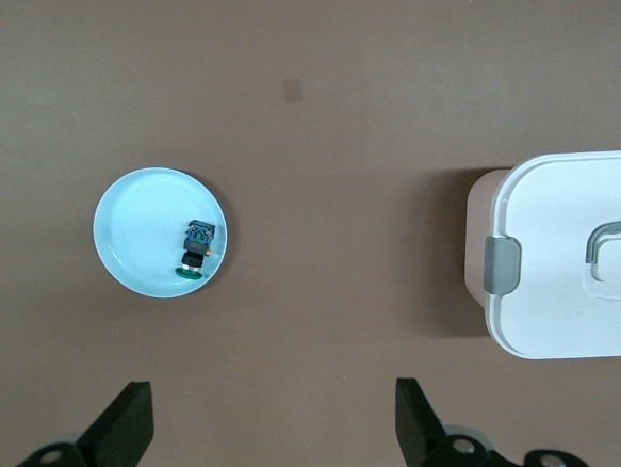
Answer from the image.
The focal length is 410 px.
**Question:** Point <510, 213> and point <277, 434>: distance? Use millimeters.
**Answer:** 484 mm

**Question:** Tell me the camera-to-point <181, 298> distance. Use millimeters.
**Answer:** 606 mm

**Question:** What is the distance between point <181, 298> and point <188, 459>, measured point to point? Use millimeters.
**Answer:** 273 mm

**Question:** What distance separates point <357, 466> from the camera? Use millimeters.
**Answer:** 675 mm

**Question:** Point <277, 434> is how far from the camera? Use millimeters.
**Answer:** 657 mm

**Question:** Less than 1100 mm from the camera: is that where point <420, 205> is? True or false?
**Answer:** True

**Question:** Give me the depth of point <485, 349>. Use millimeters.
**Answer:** 643 mm

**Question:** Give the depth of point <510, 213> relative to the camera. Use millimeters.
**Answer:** 441 mm

